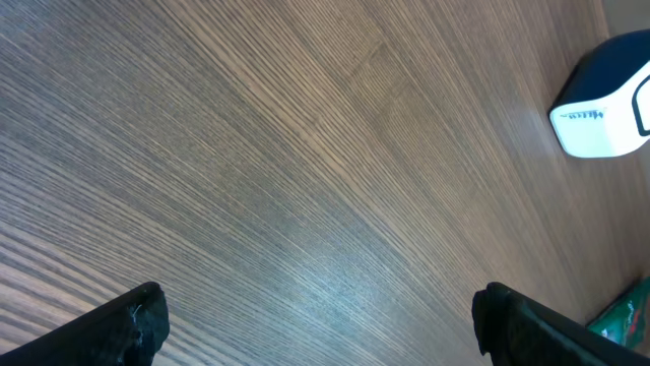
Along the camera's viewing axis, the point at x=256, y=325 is 0.218 m out.
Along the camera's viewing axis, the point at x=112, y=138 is 0.161 m out.
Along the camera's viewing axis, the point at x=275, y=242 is 0.216 m out.
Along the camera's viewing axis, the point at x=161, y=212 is 0.178 m out.
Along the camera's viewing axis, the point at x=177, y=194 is 0.181 m out.
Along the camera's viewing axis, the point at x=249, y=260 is 0.208 m out.
